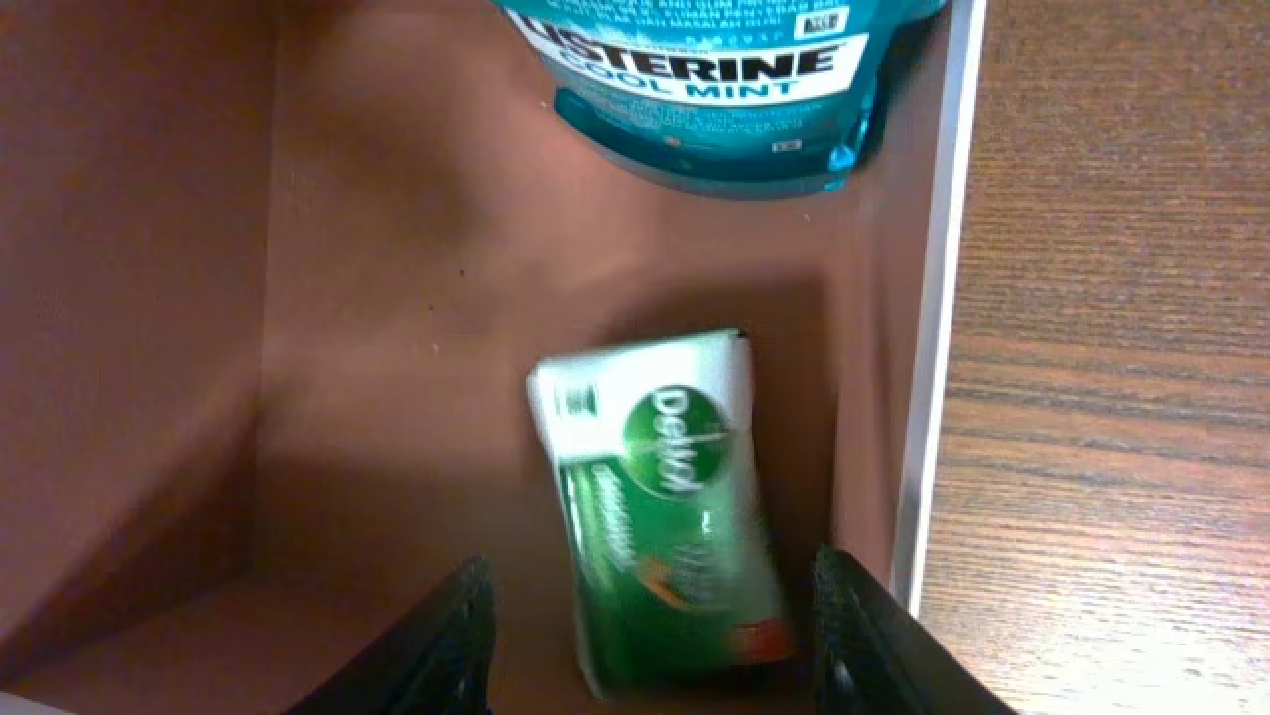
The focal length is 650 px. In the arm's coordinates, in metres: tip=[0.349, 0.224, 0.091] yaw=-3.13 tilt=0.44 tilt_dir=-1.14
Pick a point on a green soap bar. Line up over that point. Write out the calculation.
Green soap bar: pixel (641, 406)
Spot straight below the gripper: (688, 476)
Error right in the image ~ -0.013 m
Error up in the image ~ 0.019 m
Image right, in the arm's axes = (cos(yaw), sin(yaw)) = (cos(-3.13), sin(-3.13)) = (-1.000, -0.012)
Image up, in the arm's axes = (-sin(yaw), cos(yaw)) = (0.012, -1.000)
Move = error right * image right + error up * image up = -0.013 * (-1.000, -0.012) + 0.019 * (0.012, -1.000) = (0.013, -0.019) m
New position = tip + move = (0.349, 0.224) + (0.013, -0.019) = (0.362, 0.205) m
Length of the move = sqrt(0.013**2 + (-0.019)**2) = 0.023 m
Lined up already (within 0.02 m)? 0.023 >= 0.02, so no
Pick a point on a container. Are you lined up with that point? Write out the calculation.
Container: pixel (320, 231)
Spot straight below the gripper: (688, 476)
Error right in the image ~ -0.127 m
Error up in the image ~ 0.073 m
Image right, in the arm's axes = (cos(yaw), sin(yaw)) = (cos(-3.13), sin(-3.13)) = (-1.000, -0.012)
Image up, in the arm's axes = (-sin(yaw), cos(yaw)) = (0.012, -1.000)
Move = error right * image right + error up * image up = -0.127 * (-1.000, -0.012) + 0.073 * (0.012, -1.000) = (0.128, -0.071) m
New position = tip + move = (0.349, 0.224) + (0.128, -0.071) = (0.477, 0.153) m
Length of the move = sqrt(0.128**2 + (-0.071)**2) = 0.146 m
Lined up (within 0.02 m)? 0.146 >= 0.02, so no
